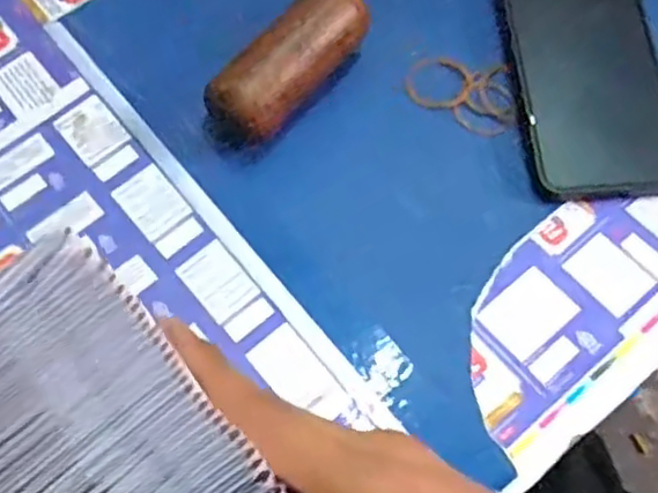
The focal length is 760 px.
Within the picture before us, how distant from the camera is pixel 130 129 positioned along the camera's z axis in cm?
41.6

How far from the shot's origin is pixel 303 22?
39.4cm

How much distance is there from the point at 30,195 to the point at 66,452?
26.6cm

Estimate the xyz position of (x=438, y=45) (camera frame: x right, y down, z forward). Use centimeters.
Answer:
(6.2, -11.5, 43.9)

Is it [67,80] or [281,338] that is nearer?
[281,338]

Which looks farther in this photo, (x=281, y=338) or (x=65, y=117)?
(x=65, y=117)

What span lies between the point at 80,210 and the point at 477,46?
241 mm

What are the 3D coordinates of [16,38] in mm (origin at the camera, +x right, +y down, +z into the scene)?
(-187, -125, 436)

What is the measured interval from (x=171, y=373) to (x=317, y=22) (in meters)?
0.270

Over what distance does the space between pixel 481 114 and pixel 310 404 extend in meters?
0.186

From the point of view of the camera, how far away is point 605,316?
0.384m

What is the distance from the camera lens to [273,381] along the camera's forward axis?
369 mm

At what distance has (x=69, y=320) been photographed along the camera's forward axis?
176 mm

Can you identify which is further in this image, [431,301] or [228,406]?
[431,301]

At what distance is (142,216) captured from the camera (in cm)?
39.7

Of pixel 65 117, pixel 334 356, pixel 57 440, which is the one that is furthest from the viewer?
pixel 65 117

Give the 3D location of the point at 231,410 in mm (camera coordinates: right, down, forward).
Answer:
(-30, 50, 231)

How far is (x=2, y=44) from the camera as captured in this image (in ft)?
1.423

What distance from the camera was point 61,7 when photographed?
1.457 feet

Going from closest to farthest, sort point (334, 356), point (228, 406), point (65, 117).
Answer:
point (228, 406)
point (334, 356)
point (65, 117)

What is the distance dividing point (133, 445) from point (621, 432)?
3.627 feet

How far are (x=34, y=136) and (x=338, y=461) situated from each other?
0.282m

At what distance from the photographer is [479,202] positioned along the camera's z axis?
0.407 metres
